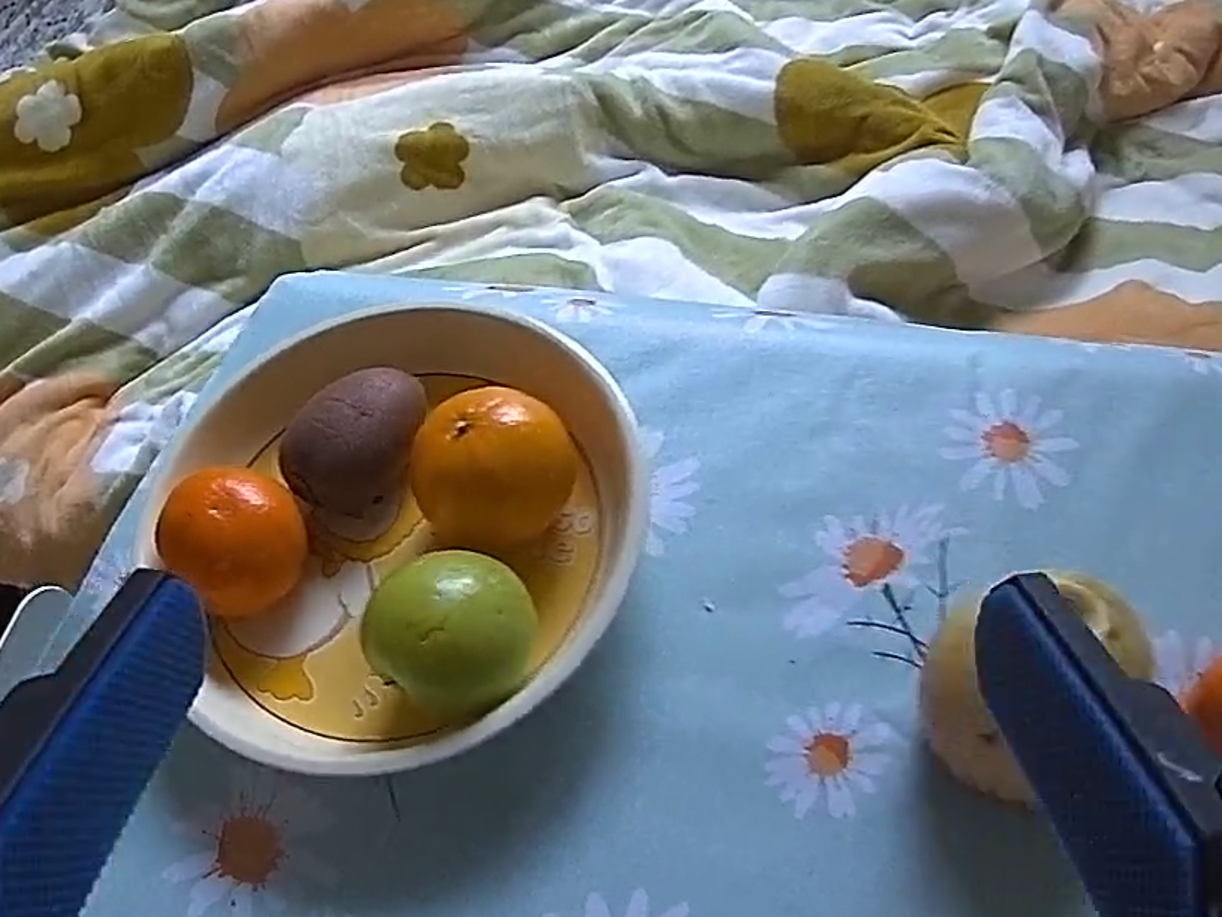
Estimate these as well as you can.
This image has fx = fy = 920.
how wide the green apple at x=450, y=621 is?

5 centimetres

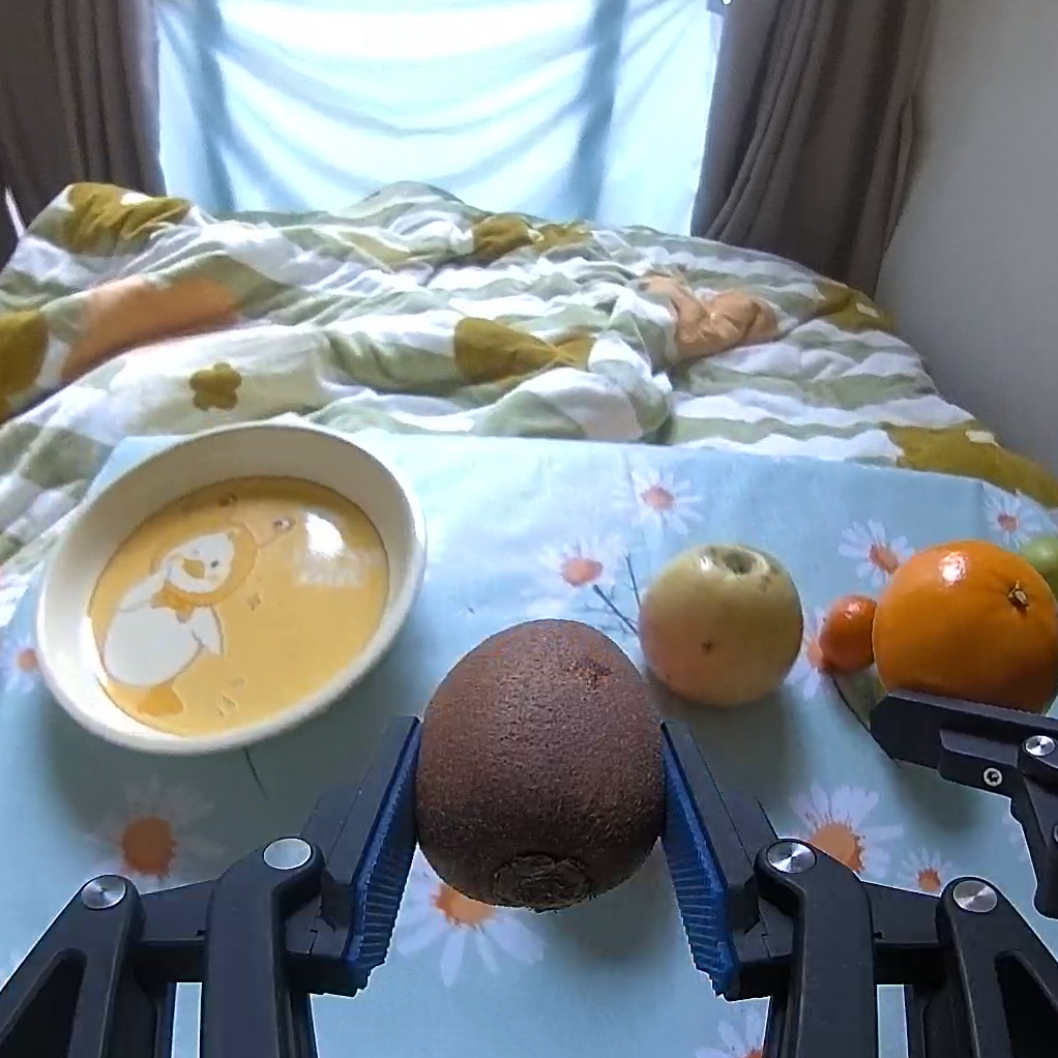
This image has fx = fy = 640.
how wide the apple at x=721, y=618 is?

7 centimetres

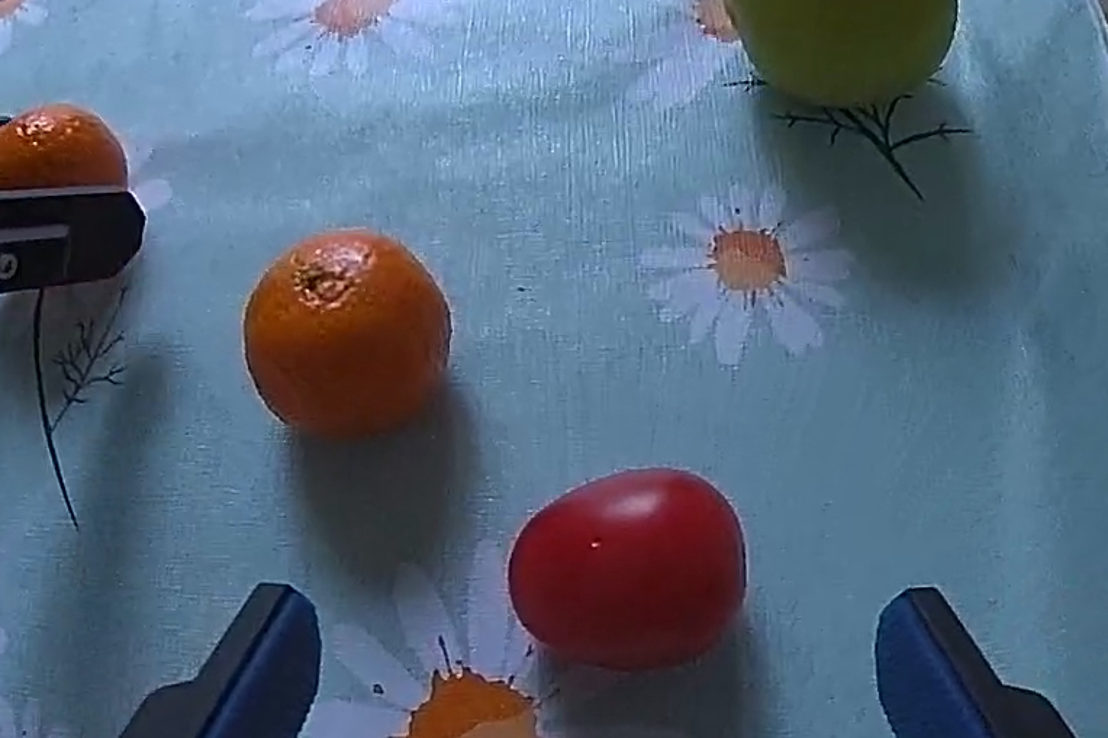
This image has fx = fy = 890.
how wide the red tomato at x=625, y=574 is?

3 centimetres

